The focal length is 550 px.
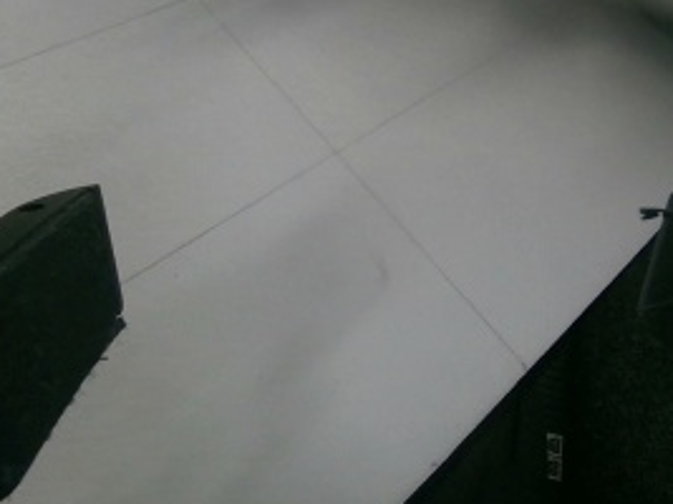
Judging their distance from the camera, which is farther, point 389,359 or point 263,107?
point 263,107

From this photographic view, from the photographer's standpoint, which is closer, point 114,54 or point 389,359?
point 389,359

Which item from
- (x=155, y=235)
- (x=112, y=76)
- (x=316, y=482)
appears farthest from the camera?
(x=112, y=76)

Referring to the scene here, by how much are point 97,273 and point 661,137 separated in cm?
27.3

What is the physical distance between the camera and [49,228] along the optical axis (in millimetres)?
74

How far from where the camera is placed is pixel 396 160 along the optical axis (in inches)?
8.65

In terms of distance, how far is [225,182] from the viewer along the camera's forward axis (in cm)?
19.7

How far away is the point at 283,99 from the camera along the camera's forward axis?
0.218 m

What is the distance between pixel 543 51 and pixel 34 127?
228mm

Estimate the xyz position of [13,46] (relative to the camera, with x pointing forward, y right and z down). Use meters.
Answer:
(0.200, -0.117, -0.075)

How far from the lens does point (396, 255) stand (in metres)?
0.201

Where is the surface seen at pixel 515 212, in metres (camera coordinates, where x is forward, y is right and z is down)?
(0.223, 0.073, -0.016)

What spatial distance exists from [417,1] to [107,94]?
0.150m

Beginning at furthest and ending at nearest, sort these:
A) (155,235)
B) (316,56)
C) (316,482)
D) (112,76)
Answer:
(316,56) → (112,76) → (155,235) → (316,482)

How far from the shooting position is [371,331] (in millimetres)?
186

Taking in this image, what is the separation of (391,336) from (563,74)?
0.549 ft

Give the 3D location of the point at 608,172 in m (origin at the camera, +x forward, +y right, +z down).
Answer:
(0.246, 0.123, -0.036)

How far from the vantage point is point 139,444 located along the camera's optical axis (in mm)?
155

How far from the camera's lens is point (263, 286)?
0.184 metres

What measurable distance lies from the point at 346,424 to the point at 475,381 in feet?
0.160

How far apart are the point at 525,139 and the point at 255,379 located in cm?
15.8

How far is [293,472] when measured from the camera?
0.161 m
